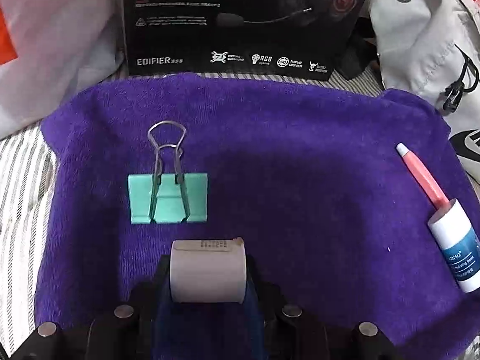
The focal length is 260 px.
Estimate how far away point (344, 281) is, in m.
0.130
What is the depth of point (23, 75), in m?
0.117
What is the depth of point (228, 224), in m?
0.141
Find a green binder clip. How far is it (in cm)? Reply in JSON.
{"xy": [160, 198], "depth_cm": 13.0}
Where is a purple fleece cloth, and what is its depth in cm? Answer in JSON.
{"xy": [309, 179], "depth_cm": 16.3}
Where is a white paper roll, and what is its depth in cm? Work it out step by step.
Pixel: (207, 269)
Edge pixels: (170, 270), (246, 270)
Size in pixels = 246 − 170 = 76 px
True size ≈ 3.1 cm
Distance from the camera = focal length × true size / size in pixels = 260 × 3.1 / 76 = 10.6 cm
